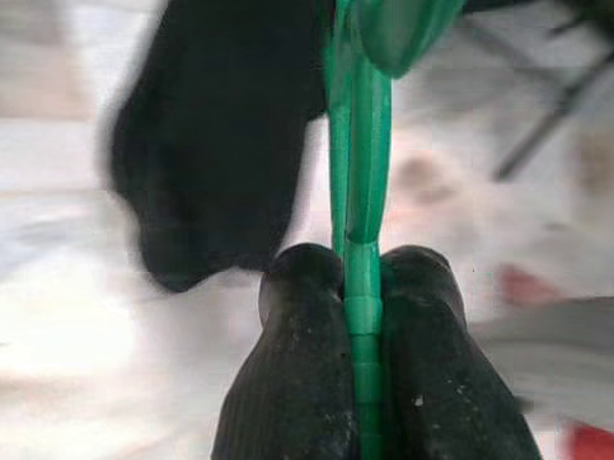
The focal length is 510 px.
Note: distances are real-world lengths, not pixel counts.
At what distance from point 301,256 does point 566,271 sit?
3.116 ft

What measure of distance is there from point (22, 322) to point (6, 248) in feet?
0.343

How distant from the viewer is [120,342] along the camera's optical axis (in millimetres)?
680

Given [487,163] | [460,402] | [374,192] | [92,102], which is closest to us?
[460,402]

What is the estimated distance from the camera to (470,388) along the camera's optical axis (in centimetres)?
6.0

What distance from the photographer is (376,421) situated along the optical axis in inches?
2.49

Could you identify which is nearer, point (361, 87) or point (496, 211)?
point (361, 87)

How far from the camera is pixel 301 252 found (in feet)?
0.285

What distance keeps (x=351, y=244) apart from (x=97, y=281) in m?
0.683

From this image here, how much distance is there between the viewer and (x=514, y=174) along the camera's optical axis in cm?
94.9

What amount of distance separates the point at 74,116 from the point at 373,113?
822 millimetres

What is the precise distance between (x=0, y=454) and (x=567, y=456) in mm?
848

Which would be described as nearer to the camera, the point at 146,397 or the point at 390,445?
the point at 390,445

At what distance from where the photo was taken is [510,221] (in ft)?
2.986

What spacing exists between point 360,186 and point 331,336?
0.024 meters

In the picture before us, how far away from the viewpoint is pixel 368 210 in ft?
0.263

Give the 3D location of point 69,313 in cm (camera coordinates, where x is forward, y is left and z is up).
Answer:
(67.0, 31.6, -11.1)

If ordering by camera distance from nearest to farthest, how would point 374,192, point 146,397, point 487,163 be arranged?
point 374,192, point 146,397, point 487,163

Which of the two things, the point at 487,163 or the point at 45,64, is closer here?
the point at 45,64

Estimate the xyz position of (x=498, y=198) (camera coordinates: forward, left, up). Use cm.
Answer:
(91.9, -34.7, 5.5)

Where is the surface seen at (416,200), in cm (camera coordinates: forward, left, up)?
(87.0, -18.6, 5.0)

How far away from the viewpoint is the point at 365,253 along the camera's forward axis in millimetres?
81

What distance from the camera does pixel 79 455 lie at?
630mm
